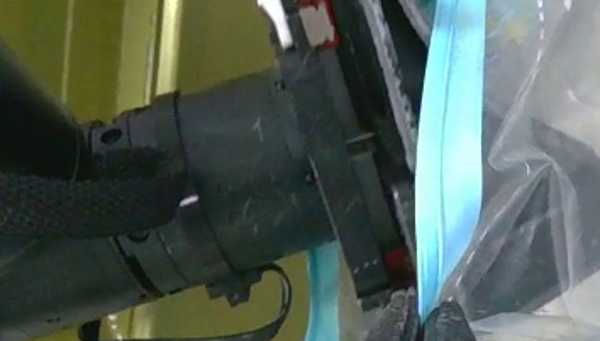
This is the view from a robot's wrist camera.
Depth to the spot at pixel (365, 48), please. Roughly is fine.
approx. 0.20 metres

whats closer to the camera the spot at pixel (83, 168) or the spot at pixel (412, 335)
the spot at pixel (412, 335)

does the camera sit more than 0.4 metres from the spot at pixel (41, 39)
yes

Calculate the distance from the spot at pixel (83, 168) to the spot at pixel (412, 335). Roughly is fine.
approx. 0.11 metres

